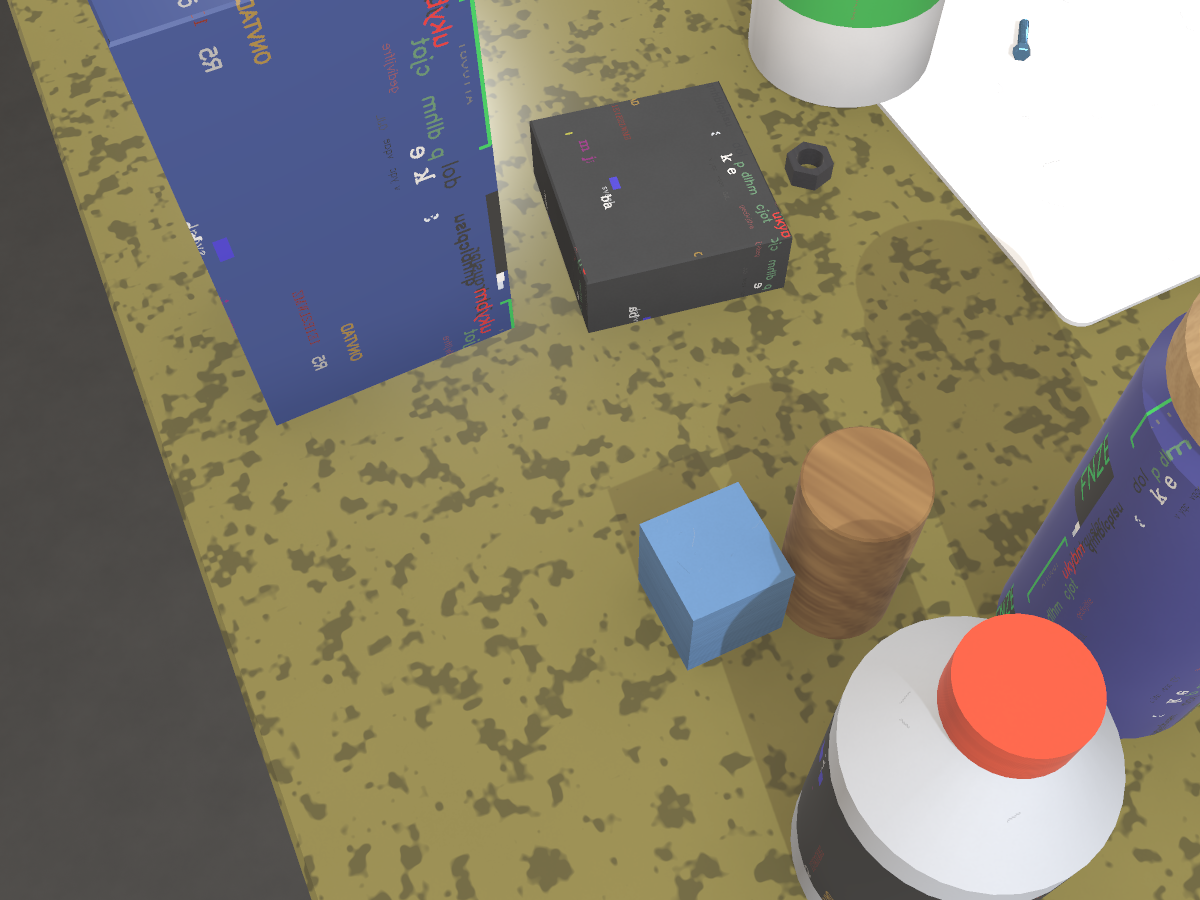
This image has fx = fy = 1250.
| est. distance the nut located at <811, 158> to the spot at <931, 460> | 139 millimetres |
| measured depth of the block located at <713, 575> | 359 millimetres |
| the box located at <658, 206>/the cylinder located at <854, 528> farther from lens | the box |
